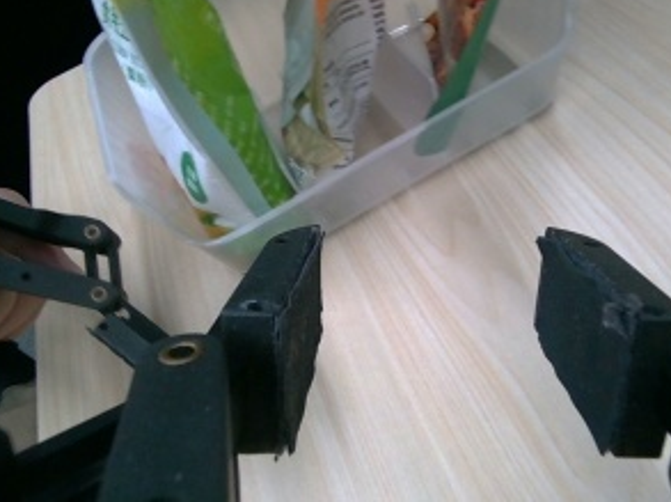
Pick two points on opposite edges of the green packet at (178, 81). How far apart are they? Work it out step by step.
Actual size ≈ 5.0 cm
Opposite edges: (136, 100), (235, 57)
Size in the image = √((235 − 136)² + (100 − 57)²) = 108 px
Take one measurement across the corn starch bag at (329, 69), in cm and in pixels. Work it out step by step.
Actual size ≈ 4.6 cm
Opposite edges: (285, 68), (372, 70)
Size in the image = √((372 − 285)² + (70 − 68)²) = 87 px
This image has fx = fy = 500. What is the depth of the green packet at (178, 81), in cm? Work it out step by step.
Depth = focal length × actual size / size in the image = 500 × 5.0 / 108 = 23.1 cm
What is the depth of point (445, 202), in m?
0.28
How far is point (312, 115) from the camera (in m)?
0.23
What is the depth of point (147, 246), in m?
0.31
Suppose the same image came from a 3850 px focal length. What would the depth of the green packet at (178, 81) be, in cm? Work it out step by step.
Depth = focal length × actual size / size in the image = 3850 × 5.0 / 108 = 178.2 cm
